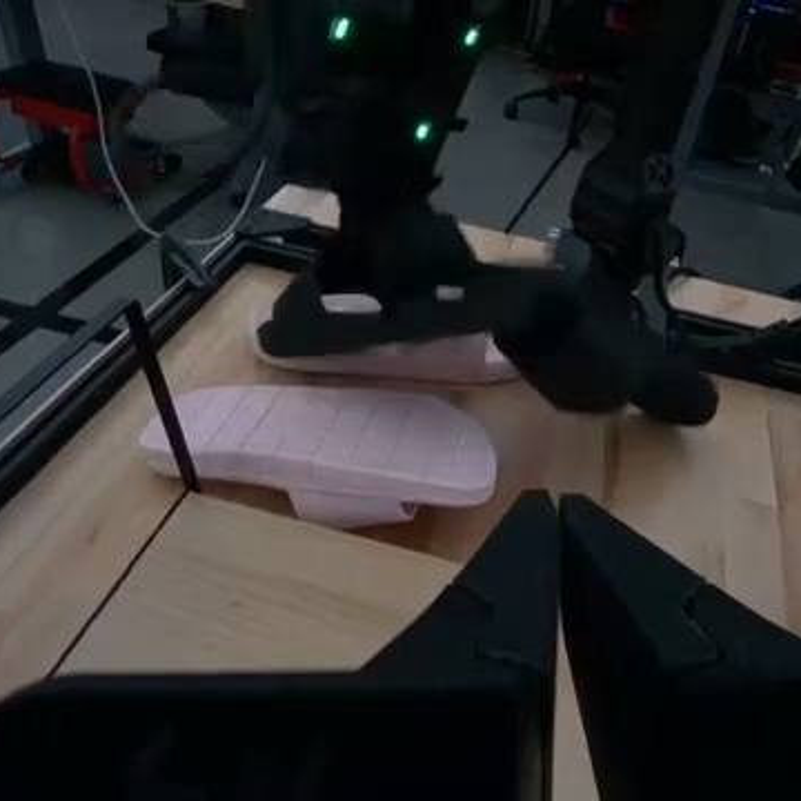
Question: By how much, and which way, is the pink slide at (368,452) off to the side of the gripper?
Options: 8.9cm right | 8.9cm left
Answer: 8.9cm left

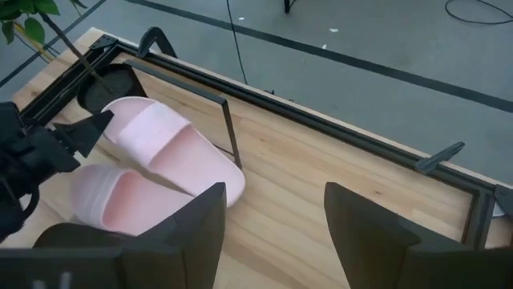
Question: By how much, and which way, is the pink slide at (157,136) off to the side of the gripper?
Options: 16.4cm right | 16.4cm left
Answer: 16.4cm left

